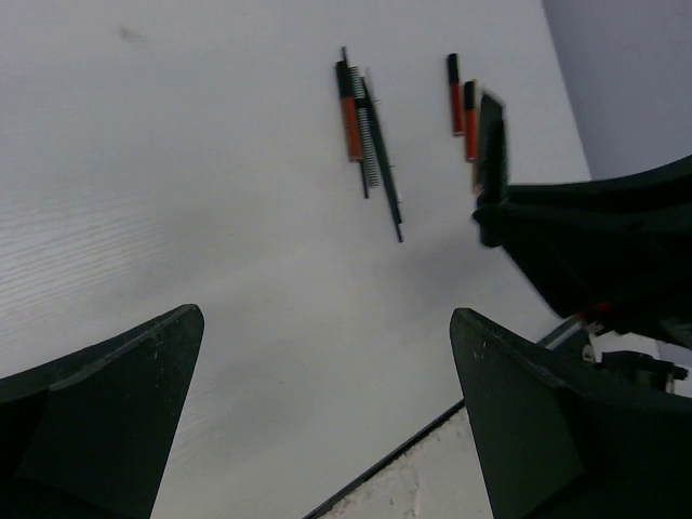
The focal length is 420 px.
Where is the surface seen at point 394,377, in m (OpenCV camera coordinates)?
(0.054, 0.116, 0.438)

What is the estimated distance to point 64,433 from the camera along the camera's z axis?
7.7cm

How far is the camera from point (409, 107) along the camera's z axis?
0.482m

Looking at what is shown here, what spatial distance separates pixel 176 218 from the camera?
1.119ft

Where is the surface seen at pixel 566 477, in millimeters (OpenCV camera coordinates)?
(40, 38, 74)

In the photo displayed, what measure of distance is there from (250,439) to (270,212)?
198 millimetres

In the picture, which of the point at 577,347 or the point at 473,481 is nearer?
the point at 473,481

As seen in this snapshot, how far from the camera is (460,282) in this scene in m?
0.499

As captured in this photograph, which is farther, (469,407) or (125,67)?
(125,67)

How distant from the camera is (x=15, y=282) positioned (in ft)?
0.929

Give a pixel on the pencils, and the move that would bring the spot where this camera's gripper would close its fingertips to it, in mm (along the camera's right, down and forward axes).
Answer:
(366,135), offset (31, -154, 293)

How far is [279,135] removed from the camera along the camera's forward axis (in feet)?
1.295

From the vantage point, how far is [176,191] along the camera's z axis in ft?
1.125

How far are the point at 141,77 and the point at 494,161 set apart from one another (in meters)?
0.283

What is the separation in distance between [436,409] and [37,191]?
1.367ft

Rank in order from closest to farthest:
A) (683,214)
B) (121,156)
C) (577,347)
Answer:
(683,214), (121,156), (577,347)

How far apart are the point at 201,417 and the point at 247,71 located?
30.3 cm

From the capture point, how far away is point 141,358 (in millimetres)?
105
